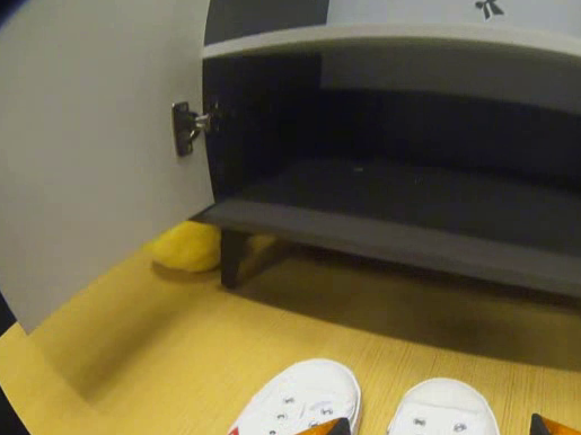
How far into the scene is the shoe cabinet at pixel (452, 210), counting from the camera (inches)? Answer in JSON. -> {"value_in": 13.2}
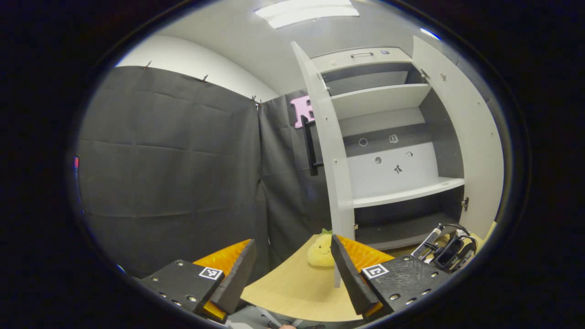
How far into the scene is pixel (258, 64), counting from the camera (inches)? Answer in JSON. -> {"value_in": 77.3}
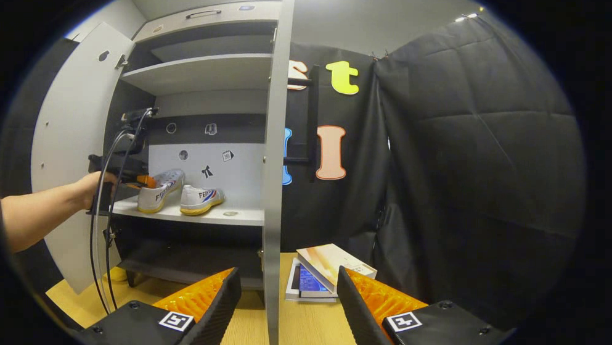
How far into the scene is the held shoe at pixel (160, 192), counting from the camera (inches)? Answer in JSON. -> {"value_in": 15.0}
